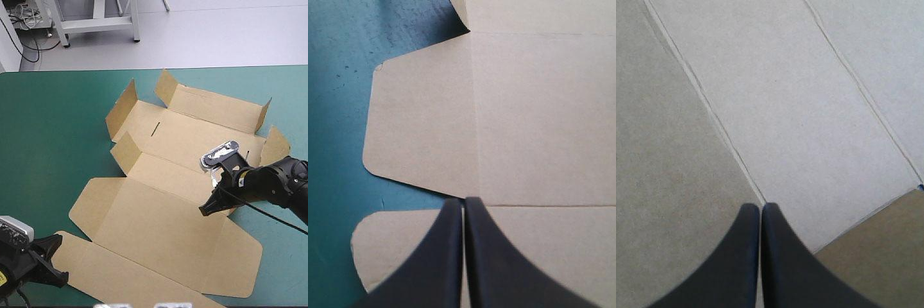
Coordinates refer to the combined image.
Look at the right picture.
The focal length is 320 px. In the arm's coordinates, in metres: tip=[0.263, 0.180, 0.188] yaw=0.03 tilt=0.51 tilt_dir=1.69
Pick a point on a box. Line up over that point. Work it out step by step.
Box: at (794, 97)
Where the gripper would land: (762, 209)
Offset right in the image ~ 0.021 m
Offset up in the image ~ 0.078 m
Image right, in the arm's axes = (cos(yaw), sin(yaw)) = (cos(0.03), sin(0.03)) = (1.000, 0.030)
Image up, in the arm's axes = (-sin(yaw), cos(yaw)) = (-0.030, 1.000)
Move = offset right * image right + offset up * image up = 0.021 * (1.000, 0.030) + 0.078 * (-0.030, 1.000) = (0.019, 0.079) m
Target = tip + move = (0.263, 0.180) + (0.019, 0.079) = (0.282, 0.259) m
Length of the move = sqrt(0.019**2 + 0.079**2) = 0.081 m
Lined up before the move (within 0.02 m)? 0.081 >= 0.02, so no
